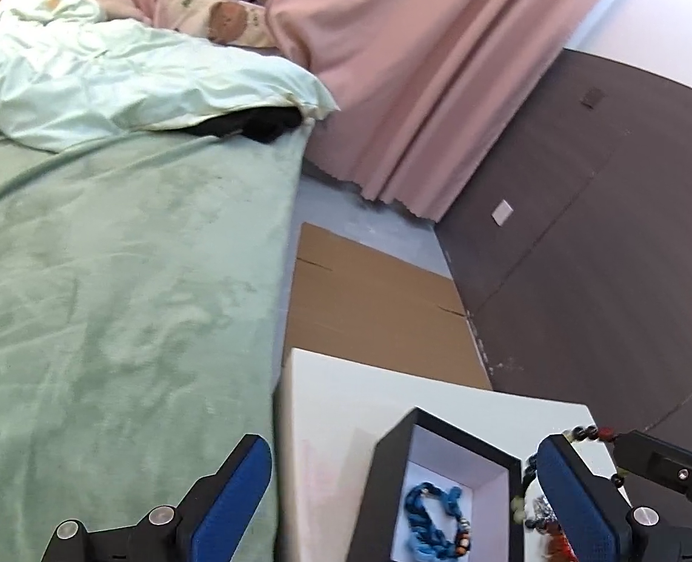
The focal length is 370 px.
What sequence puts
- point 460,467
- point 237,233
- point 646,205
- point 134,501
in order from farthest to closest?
point 646,205 > point 237,233 > point 460,467 > point 134,501

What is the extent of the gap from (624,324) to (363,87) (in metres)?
1.251

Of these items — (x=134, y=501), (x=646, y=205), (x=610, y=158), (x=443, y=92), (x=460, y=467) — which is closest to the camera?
(x=134, y=501)

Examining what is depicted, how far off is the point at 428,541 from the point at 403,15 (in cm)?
157.8

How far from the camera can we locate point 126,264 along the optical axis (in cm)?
29.9

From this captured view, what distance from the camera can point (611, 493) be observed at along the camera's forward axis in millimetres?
62

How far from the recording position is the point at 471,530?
9.11 inches

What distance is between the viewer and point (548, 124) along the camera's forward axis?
1.272 metres

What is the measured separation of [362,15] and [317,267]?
0.998m

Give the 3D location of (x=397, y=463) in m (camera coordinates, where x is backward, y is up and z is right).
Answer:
(-0.209, -0.112, 0.030)

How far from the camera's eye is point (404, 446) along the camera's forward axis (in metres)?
0.218

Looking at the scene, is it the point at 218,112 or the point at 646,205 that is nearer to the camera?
the point at 218,112

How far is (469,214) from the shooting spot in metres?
1.614

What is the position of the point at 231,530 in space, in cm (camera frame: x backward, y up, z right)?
(-7.6, -6.1, -3.2)

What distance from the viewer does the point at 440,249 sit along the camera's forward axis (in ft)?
5.733

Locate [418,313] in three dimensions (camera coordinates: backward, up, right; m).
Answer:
(-1.259, -0.110, 0.247)

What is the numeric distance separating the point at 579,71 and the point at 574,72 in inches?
1.24

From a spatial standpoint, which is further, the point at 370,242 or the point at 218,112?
the point at 370,242

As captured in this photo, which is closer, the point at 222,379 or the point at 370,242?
the point at 222,379

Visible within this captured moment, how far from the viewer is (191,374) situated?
0.254m

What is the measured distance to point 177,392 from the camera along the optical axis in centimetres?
23.7

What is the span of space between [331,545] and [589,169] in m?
1.263

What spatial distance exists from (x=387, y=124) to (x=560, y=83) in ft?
2.572
